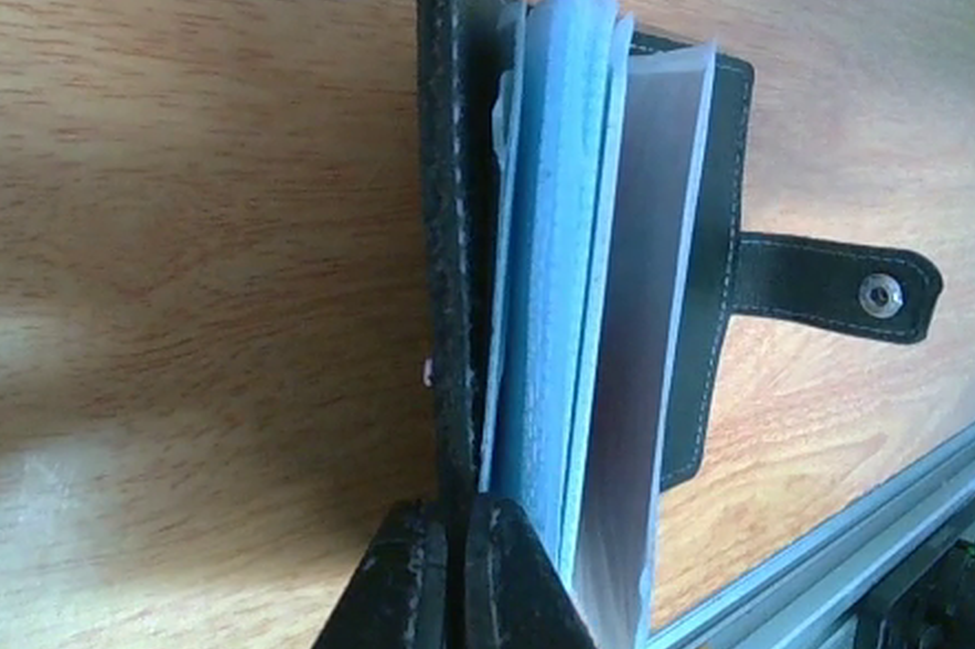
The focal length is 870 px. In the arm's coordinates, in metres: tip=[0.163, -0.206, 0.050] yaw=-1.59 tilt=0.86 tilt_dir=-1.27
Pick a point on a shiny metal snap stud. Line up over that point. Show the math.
Shiny metal snap stud: at (881, 294)
Spot straight below the gripper: (238, 435)
Offset right in the picture ~ 0.106 m
Offset up in the picture ~ 0.010 m
Picture right, in the arm's axes = (cos(yaw), sin(yaw)) = (cos(-1.59), sin(-1.59)) = (-0.019, -1.000)
Picture up, in the arm's axes = (-sin(yaw), cos(yaw)) = (1.000, -0.019)
Move = offset right * picture right + offset up * picture up = 0.106 * (-0.019, -1.000) + 0.010 * (1.000, -0.019) = (0.008, -0.106) m
Target = tip + move = (0.163, -0.206) + (0.008, -0.106) = (0.171, -0.312) m
Distance to move = sqrt(0.008**2 + (-0.106)**2) = 0.106 m
Already lined up (within 0.02 m)? 0.106 >= 0.02, so no
